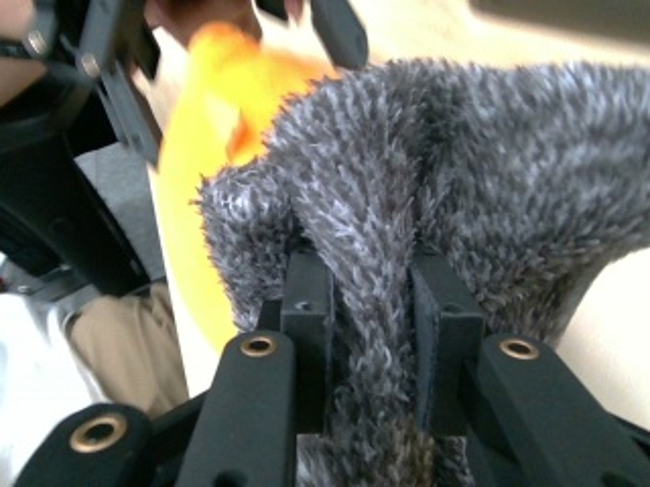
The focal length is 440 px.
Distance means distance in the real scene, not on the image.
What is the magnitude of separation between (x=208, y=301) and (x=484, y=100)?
94mm

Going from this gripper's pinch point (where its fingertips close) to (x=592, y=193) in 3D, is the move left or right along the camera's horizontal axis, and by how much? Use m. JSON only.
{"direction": "right", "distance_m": 0.038}

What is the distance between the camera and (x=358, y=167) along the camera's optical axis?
7.6 centimetres

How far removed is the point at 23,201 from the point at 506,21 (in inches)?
17.15

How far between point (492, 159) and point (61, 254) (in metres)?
0.508

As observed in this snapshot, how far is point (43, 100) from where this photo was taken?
333mm

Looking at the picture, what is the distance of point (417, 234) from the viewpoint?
9.0cm

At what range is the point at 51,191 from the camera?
1.347 ft

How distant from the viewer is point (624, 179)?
0.074m

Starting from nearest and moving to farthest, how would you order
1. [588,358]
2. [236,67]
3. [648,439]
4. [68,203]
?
[648,439]
[236,67]
[588,358]
[68,203]

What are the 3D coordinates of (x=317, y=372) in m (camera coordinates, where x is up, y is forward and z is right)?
(-0.021, 0.072, -0.001)

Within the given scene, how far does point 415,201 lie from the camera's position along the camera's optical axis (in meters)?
0.087

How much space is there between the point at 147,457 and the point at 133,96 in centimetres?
14.1

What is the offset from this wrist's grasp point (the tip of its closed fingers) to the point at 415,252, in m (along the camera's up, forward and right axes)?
(0.005, -0.026, 0.010)

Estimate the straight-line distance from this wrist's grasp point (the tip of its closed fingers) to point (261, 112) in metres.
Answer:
0.054

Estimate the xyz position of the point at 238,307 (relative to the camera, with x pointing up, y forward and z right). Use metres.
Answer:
(-0.013, 0.092, -0.018)

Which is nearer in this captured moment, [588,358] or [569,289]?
[569,289]

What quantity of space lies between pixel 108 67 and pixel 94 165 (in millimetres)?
1646

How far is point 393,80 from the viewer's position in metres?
0.076

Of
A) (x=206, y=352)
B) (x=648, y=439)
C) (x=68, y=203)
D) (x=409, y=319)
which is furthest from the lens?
(x=68, y=203)

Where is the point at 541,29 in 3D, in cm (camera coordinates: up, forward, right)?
(13.9, 28.5, 14.0)

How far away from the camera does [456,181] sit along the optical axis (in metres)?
0.084

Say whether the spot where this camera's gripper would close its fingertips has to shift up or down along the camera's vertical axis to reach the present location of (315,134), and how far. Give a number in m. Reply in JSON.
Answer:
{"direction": "up", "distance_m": 0.025}

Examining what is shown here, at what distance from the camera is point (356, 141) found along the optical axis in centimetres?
7.6

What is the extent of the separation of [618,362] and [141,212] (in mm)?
1394

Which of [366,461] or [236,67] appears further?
[236,67]

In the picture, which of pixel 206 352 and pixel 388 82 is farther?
pixel 206 352
